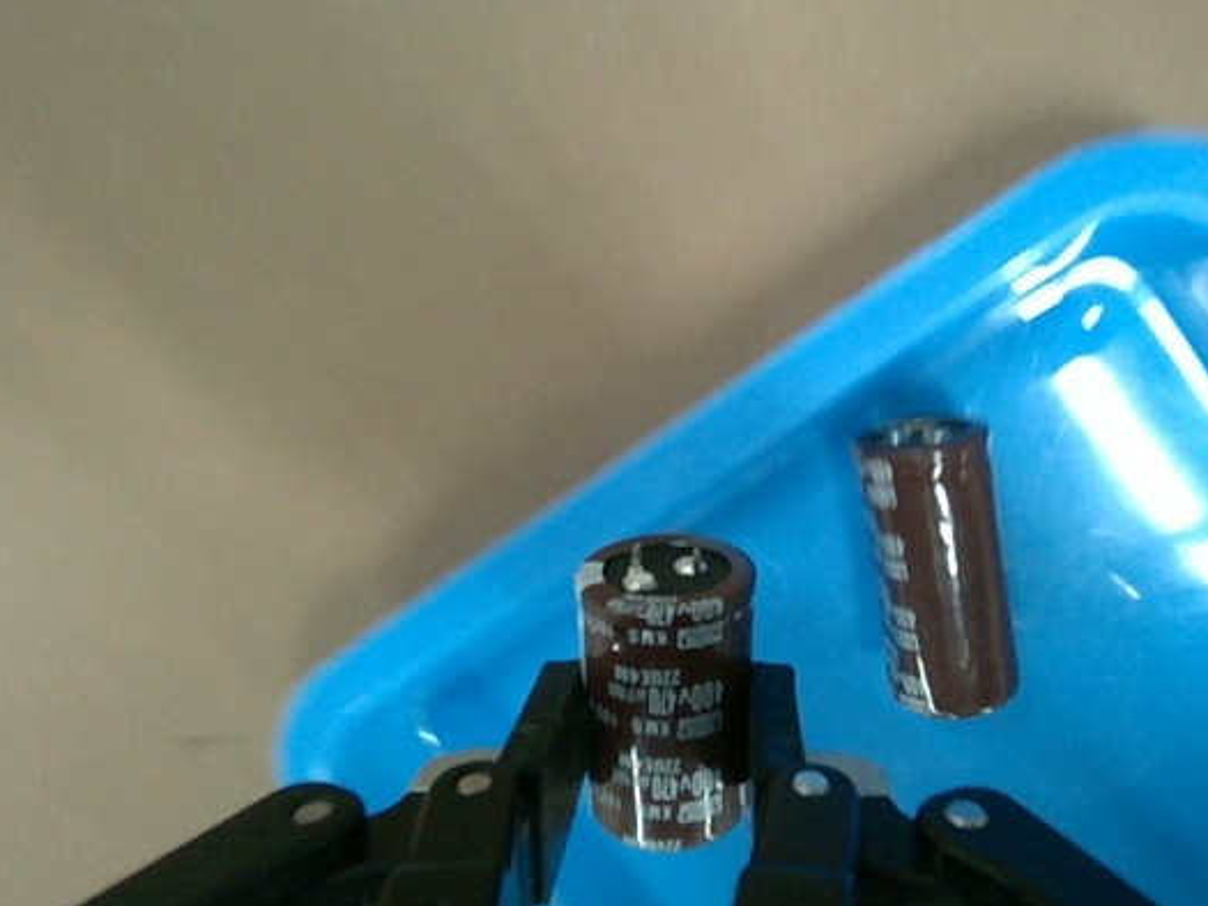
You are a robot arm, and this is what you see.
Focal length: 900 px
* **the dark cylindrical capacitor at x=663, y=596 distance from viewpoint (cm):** 14.1
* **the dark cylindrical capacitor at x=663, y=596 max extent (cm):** 5.2
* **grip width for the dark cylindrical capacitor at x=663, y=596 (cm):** 2.6
